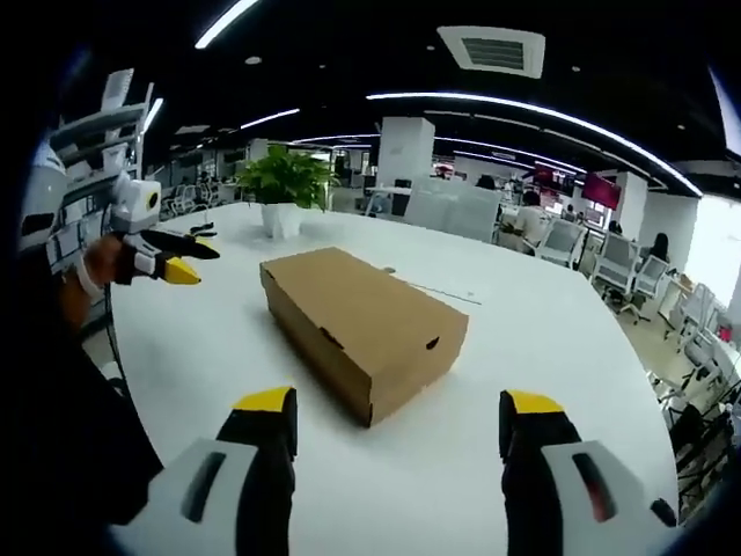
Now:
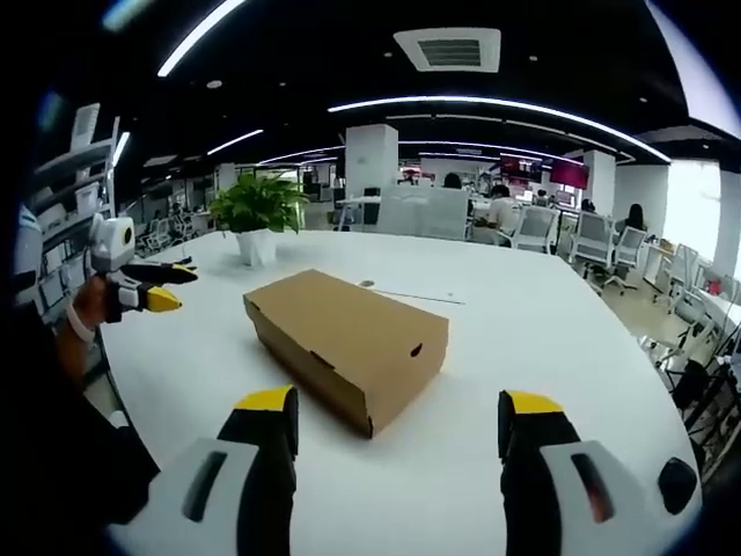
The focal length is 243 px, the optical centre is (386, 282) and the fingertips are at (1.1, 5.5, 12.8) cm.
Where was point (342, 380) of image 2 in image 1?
[349, 361]
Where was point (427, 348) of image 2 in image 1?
[443, 342]
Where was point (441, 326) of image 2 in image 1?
[461, 321]
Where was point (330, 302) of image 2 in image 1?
[349, 281]
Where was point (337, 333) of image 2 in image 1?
[352, 312]
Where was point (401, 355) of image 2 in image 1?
[415, 345]
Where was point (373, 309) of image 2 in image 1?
[392, 296]
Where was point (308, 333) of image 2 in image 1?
[321, 309]
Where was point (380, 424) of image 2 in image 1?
[381, 413]
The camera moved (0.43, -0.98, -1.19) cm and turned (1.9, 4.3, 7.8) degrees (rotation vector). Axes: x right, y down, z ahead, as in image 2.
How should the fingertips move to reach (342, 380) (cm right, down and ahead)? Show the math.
Match in image 1: (349, 361)
Lens distortion: small
Corrected for the turn = (349, 361) rotated by (-1.9, -4.3, -7.8) degrees = (342, 377)
Parallax in y = 377 − 380 = -3 px, too small to triangulate
Depth ≈ 21.3 cm
Right of the camera ≈ -4.2 cm
Down from the camera ≈ 9.2 cm
From the fingertips = (right, down, depth) − fingertips = (-4.2, 9.2, 21.3) − (1.1, 5.5, 12.8) = (-5.3, 3.7, 8.5) cm
Is that point where the fingertips would close? no
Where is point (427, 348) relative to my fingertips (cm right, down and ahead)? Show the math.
Match in image 1: (443, 342)
Lens distortion: small
Corrected for the turn = (443, 342) rotated by (-1.9, -4.3, -7.8) degrees = (433, 343)
Parallax in x = 433 − 427 = 6 px, too small to triangulate
Depth ≈ 26.8 cm
Right of the camera ≈ 4.7 cm
Down from the camera ≈ 7.4 cm
From the fingertips = (right, down, depth) − fingertips = (4.7, 7.4, 26.8) − (1.1, 5.5, 12.8) = (3.6, 1.9, 14.0) cm
Is that point where the fingertips would close? no
